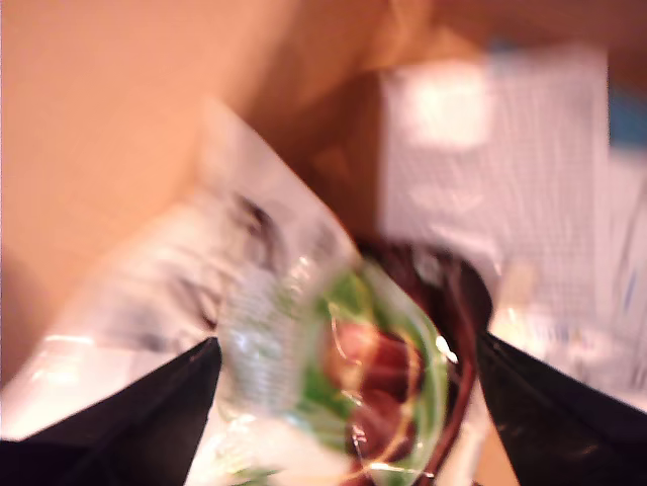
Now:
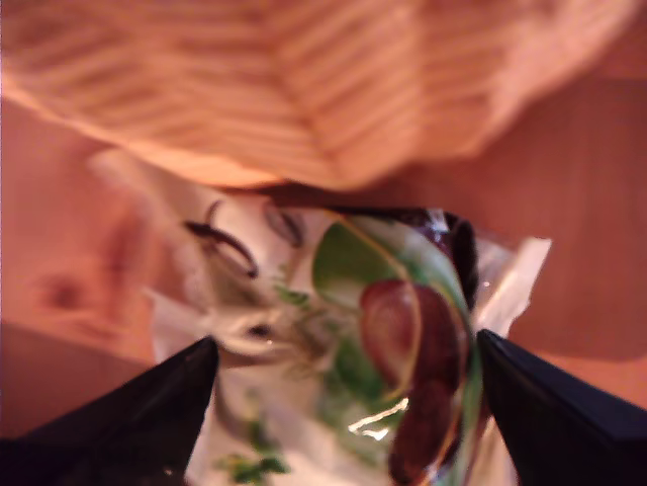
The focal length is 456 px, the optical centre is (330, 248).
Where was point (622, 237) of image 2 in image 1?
out of view
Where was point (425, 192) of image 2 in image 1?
out of view
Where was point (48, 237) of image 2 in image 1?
out of view
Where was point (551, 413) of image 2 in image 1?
on the gripper
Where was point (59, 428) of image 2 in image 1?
on the gripper
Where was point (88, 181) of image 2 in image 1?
out of view
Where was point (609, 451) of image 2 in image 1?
on the gripper
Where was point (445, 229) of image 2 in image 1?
moved
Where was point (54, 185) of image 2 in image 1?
out of view
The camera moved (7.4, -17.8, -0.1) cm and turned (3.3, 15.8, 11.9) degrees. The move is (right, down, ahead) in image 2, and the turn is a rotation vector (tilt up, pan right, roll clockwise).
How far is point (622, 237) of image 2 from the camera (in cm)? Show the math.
In image 1: out of view, so can't triangulate
Depth by eye ≈ 13.4 cm
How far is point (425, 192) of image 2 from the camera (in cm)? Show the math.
In image 1: out of view, so can't triangulate
Depth by eye ≈ 14.3 cm
